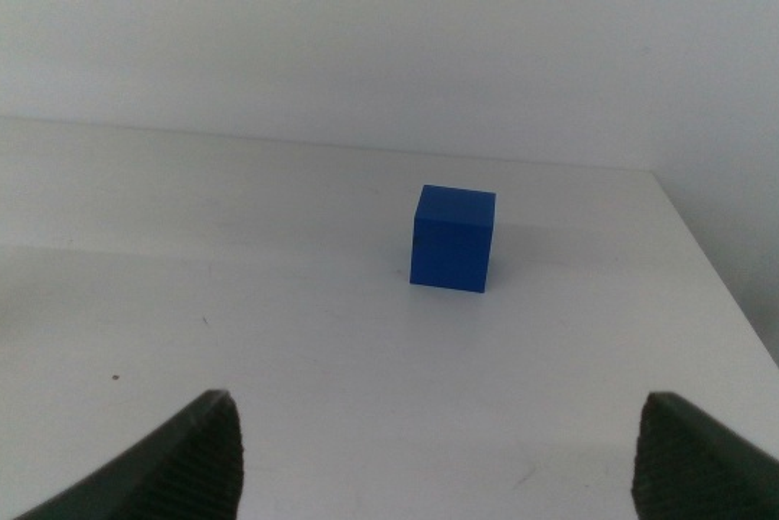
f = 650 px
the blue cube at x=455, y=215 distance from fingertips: 31.1 cm
